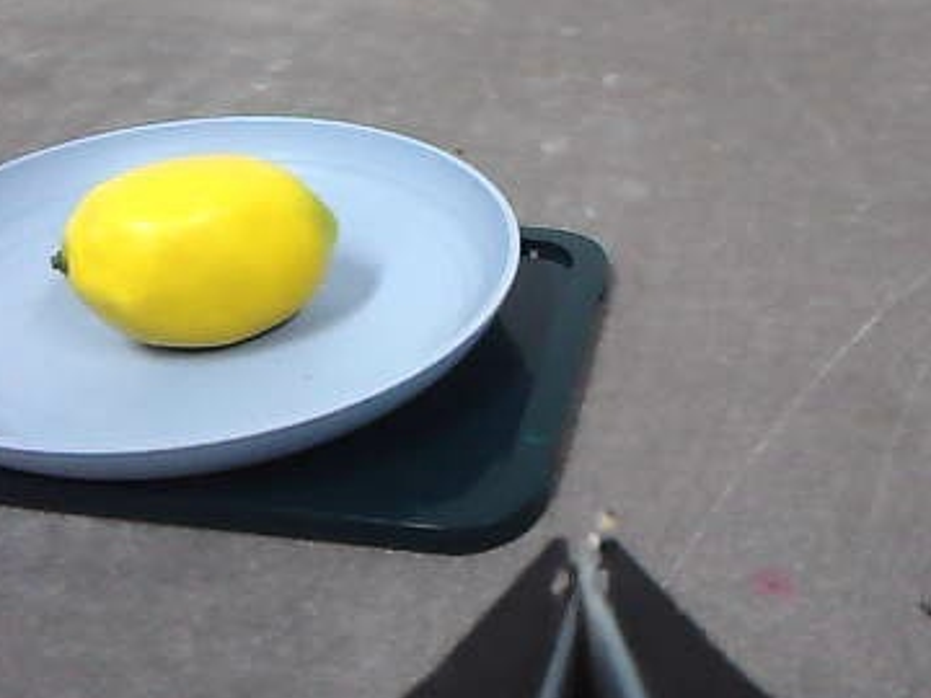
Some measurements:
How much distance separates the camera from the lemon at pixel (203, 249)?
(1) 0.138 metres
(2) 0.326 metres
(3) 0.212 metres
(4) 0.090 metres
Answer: 2
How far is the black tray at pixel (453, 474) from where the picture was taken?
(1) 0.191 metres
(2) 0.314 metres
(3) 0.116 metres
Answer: 2
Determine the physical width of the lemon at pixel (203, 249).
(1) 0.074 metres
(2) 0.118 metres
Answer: 1
